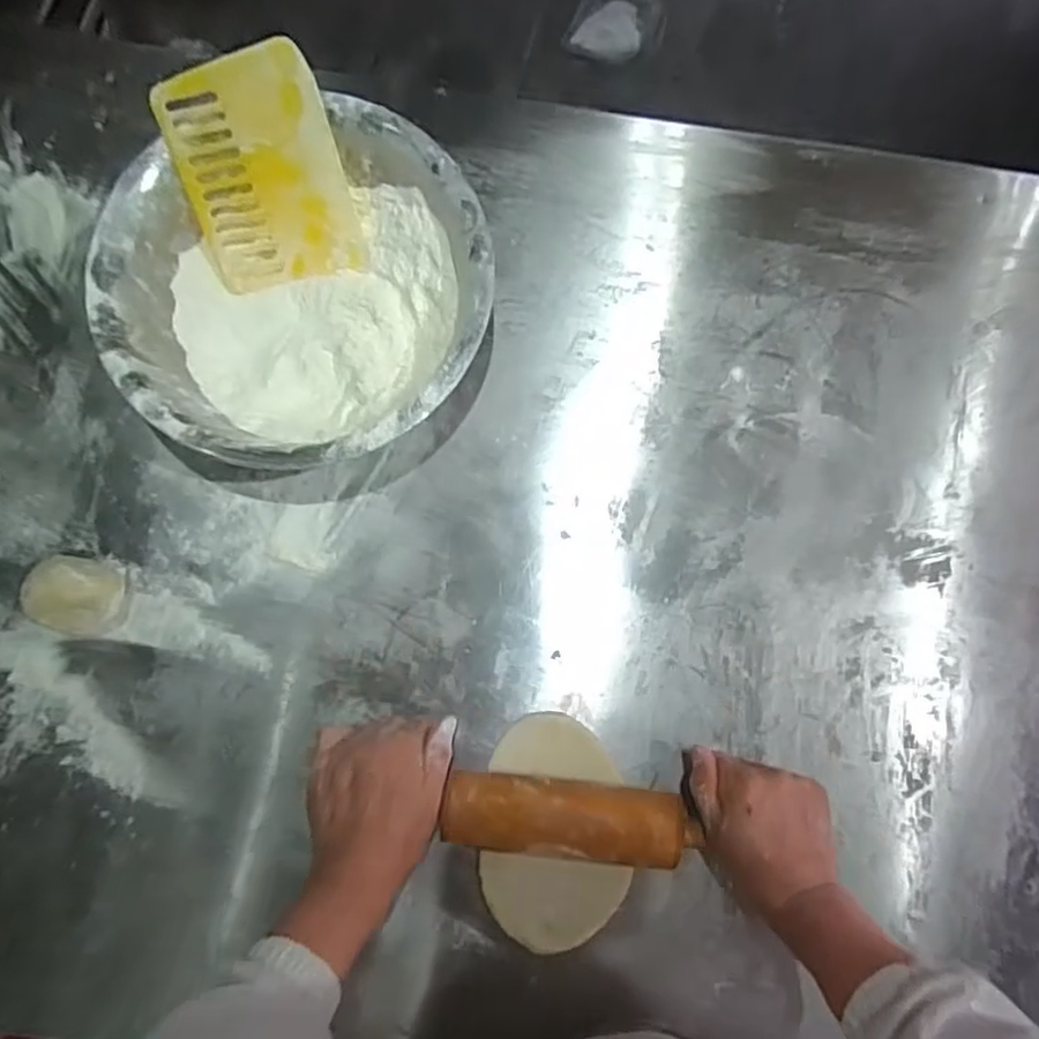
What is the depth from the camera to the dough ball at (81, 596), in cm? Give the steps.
Opposite edges: (19, 596), (129, 596)
Physical size across the line of sight: about 8.3 cm
Apparent size = 129 - 19 = 110 px
Focal length: about 730 px
Distance = focal length * physical size / apparent size = 730 * 8.3 / 110 = 55.1 cm
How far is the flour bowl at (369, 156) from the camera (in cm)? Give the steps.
Opposite edges: (83, 280), (495, 280)
Physical size across the line of sight: about 31.9 cm
Apparent size = 495 - 83 = 412 px
Distance = focal length * physical size / apparent size = 730 * 31.9 / 412 = 56.5 cm
